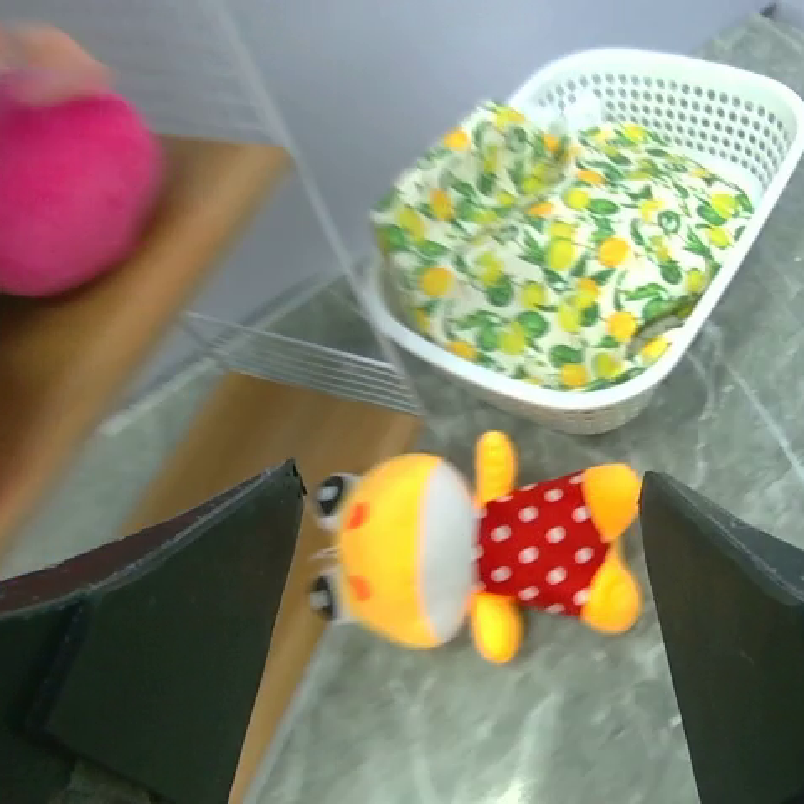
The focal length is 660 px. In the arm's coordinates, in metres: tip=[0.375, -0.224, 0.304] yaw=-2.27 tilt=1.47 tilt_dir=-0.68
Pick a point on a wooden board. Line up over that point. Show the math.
Wooden board: pixel (49, 364)
Going straight down, the gripper lands at: (562, 707)
Gap right in the image ≈ -0.173 m
Gap up in the image ≈ 0.080 m
Image right, in the arm's axes = (cos(yaw), sin(yaw)) = (cos(-2.27), sin(-2.27)) = (-0.644, -0.765)
Image up, in the arm's axes = (-sin(yaw), cos(yaw)) = (0.765, -0.644)
Move = gap right × image right + gap up × image up = -0.173 × (-0.644, -0.765) + 0.080 × (0.765, -0.644) = (0.173, 0.081) m
New position = tip + move = (0.375, -0.224) + (0.173, 0.081) = (0.548, -0.143) m
Length of the move = √(0.173² + 0.081²) = 0.191 m
Lined up already (within 0.02 m)? 0.191 ≥ 0.02, so no
